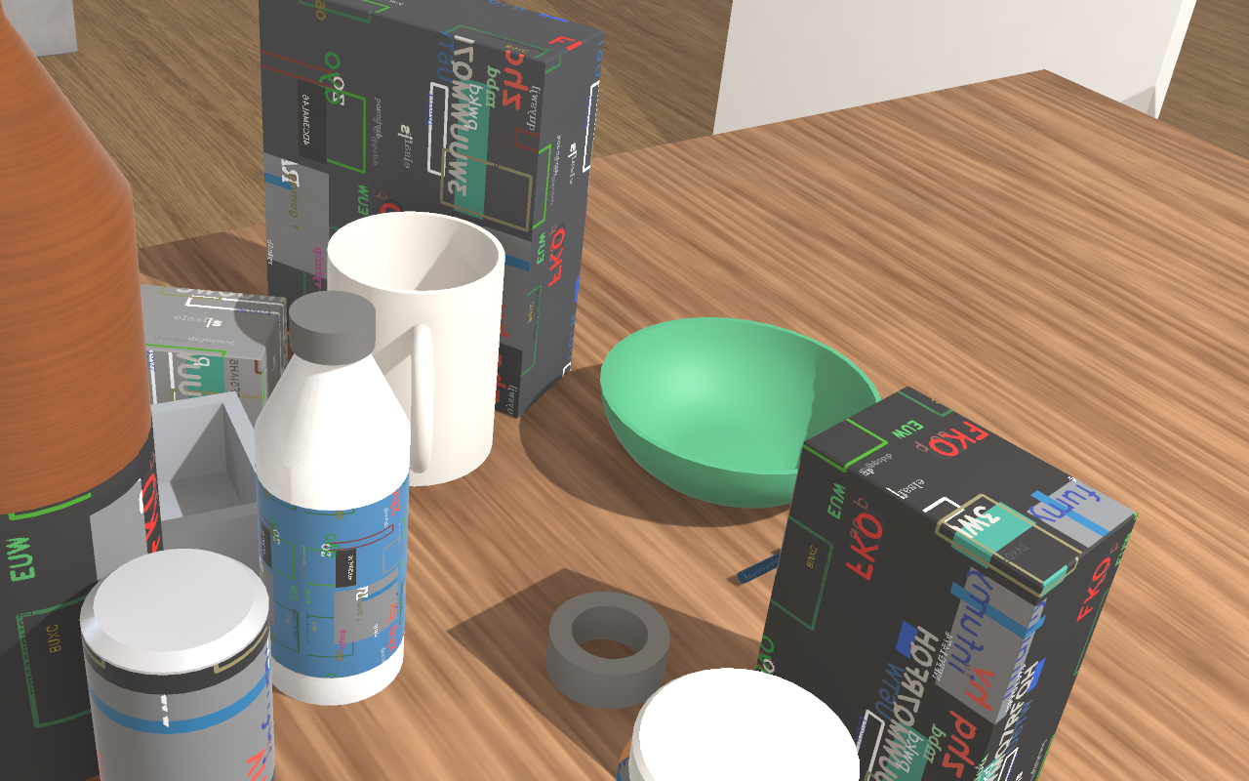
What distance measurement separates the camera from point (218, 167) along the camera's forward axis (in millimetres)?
2678

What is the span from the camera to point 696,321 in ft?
2.51

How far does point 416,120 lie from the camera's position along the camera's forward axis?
69.4 centimetres

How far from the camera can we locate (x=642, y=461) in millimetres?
681

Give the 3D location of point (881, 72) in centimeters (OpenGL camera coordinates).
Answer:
(42.9, 52.9, -238.5)

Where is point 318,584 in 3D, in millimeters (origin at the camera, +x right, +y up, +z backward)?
(-114, -72, -534)

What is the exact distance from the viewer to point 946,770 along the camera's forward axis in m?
0.50

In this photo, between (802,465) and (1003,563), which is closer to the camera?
(1003,563)

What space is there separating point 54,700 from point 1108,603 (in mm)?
465

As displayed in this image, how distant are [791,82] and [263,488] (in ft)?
7.11

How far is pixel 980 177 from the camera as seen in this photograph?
1.09 m

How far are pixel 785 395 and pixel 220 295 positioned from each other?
11.73 inches

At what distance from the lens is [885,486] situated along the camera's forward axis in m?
0.48

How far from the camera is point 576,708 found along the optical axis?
582mm

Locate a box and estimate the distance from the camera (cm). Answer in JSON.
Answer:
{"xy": [939, 591], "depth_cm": 47.6}

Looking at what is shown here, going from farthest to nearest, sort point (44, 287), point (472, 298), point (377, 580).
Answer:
point (472, 298) → point (377, 580) → point (44, 287)

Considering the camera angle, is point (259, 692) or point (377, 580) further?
point (377, 580)

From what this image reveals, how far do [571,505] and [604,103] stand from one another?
255.0 centimetres
